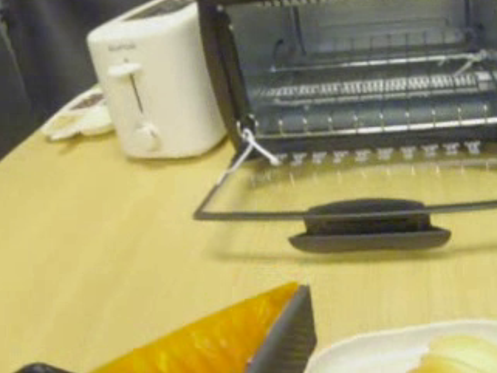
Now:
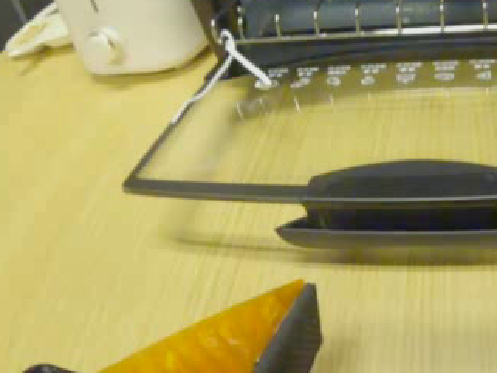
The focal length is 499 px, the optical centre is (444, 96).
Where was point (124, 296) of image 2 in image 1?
[186, 288]
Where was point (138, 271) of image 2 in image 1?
[195, 274]
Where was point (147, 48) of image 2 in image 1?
[180, 140]
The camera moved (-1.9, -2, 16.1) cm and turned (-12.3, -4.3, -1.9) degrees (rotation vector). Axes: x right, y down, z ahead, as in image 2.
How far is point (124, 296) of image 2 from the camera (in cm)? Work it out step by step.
Same point in image 1: (186, 288)
Lens distortion: too large to triangulate
Depth ~ 17.2 cm
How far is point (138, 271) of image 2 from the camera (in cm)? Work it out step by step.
Same point in image 1: (195, 274)
Lens distortion: too large to triangulate
Depth ~ 18.6 cm
